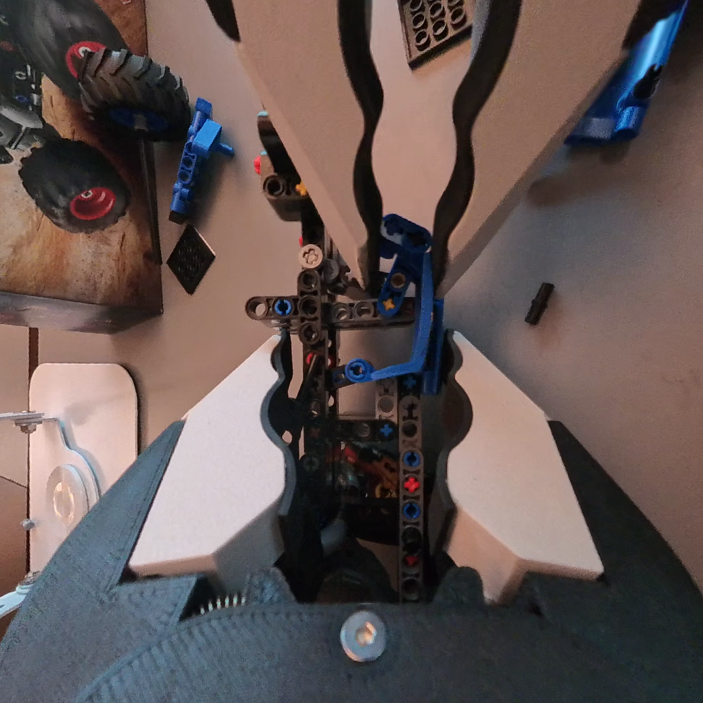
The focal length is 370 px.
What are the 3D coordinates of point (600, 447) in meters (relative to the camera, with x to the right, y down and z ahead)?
(0.092, 0.036, 0.132)

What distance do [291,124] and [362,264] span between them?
1.41 inches

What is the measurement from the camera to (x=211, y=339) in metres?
0.242

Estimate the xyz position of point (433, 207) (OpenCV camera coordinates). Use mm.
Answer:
(37, -63, 171)

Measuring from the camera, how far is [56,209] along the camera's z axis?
21.9cm

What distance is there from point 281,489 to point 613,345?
12.7cm

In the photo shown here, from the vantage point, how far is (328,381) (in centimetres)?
12.3

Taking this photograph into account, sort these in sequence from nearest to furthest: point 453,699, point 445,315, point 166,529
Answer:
point 453,699
point 166,529
point 445,315

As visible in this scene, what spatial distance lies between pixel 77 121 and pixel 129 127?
1.01 inches

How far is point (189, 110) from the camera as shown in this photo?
0.244 meters

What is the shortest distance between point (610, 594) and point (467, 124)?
8.4 cm

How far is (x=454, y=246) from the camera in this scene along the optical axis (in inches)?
3.63

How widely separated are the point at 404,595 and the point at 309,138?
0.118m

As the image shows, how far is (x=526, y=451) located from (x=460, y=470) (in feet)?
0.054

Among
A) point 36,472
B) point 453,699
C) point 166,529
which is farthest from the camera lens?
point 36,472

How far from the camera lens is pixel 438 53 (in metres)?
0.172

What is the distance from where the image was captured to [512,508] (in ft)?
0.219

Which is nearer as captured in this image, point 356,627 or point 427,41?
point 356,627

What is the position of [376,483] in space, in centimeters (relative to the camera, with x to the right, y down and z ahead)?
(0.9, 4.5, 12.2)

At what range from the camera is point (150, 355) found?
0.900 ft

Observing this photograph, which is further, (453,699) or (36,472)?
(36,472)

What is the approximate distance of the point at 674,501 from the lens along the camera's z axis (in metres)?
0.119

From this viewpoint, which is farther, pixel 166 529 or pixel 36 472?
pixel 36 472
